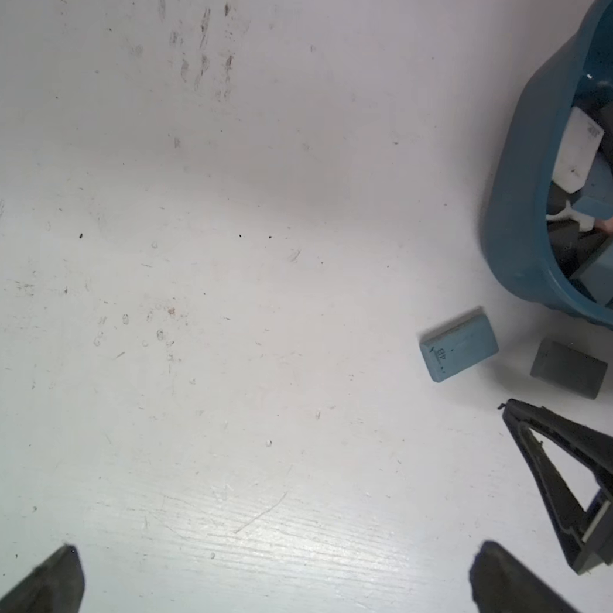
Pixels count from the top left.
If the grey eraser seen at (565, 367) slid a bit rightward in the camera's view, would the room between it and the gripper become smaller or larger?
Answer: larger
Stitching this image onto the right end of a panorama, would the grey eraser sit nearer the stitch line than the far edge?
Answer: no
